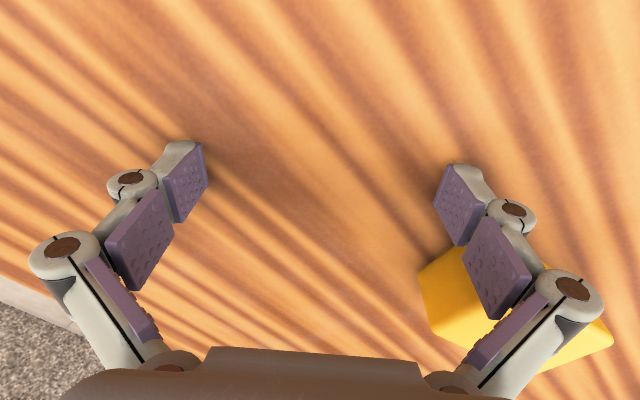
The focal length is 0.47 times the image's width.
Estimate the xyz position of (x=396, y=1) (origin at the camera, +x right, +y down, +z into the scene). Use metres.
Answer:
(0.024, -0.063, 0.098)

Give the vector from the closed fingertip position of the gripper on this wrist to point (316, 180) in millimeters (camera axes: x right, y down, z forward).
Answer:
(-3, 4, 2)

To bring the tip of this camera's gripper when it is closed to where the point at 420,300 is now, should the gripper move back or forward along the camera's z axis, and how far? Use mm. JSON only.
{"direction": "forward", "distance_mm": 53}

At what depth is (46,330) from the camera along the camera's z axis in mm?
1746

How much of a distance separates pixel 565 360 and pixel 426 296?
74 millimetres

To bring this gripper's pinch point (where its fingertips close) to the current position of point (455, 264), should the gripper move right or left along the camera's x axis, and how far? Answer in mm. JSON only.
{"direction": "right", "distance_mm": 65}

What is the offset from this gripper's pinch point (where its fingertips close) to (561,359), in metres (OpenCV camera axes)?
(0.118, 0.091, 0.015)

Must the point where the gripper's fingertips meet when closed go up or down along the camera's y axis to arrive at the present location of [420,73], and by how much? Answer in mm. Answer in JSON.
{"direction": "up", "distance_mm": 33}

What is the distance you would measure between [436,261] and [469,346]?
0.138ft

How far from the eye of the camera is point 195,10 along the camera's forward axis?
0.102 meters

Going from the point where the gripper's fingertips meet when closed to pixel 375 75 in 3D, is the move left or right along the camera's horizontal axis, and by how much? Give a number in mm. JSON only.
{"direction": "right", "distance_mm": 18}

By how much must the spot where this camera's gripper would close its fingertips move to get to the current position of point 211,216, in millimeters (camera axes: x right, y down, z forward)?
(-56, 21, 18)

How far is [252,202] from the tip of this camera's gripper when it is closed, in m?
0.038

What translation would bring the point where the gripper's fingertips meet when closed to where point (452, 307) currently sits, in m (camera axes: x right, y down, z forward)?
(0.059, 0.061, 0.003)

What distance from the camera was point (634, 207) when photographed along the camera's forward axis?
0.143m

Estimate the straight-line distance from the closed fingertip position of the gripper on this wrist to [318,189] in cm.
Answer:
0.9

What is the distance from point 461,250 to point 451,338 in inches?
1.64

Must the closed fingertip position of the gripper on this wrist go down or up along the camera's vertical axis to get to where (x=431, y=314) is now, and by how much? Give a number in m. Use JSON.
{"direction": "down", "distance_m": 0.068}

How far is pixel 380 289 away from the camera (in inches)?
7.37

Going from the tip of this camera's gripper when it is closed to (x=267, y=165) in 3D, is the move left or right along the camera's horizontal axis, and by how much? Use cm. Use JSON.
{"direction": "left", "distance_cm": 2.5}
